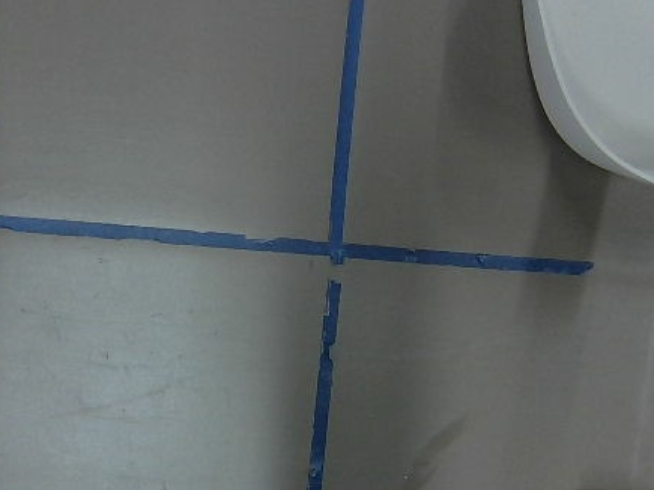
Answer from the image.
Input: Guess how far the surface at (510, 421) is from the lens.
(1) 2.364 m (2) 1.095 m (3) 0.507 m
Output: 3
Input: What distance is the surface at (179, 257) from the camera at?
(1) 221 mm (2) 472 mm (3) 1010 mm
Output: 2
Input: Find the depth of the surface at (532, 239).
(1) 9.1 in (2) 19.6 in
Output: 2
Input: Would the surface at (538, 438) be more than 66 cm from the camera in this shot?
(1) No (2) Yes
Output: 1
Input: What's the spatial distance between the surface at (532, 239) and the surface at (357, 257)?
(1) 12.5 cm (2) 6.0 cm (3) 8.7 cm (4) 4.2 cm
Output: 1
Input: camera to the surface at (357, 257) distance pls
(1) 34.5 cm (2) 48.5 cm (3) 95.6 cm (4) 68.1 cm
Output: 2
